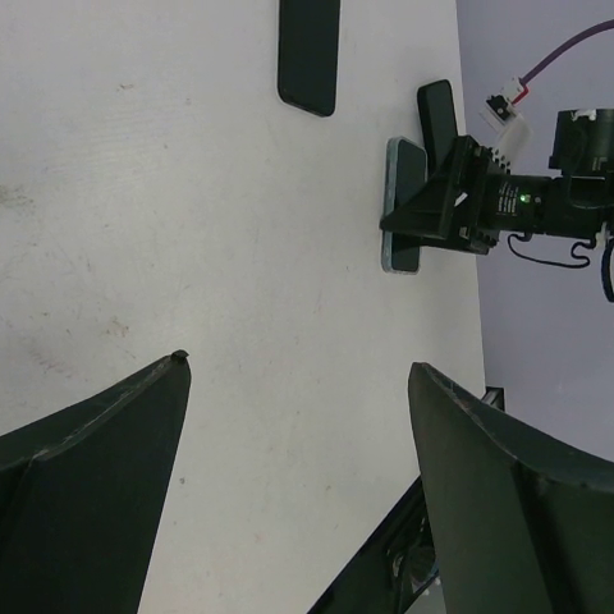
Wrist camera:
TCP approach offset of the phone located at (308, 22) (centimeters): 38.9
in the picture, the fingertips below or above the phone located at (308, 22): below
